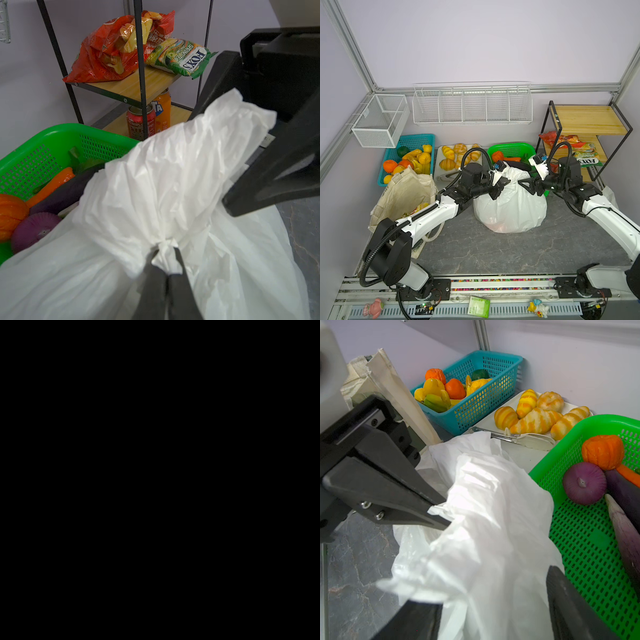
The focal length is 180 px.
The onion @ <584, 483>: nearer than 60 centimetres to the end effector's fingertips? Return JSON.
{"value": true}
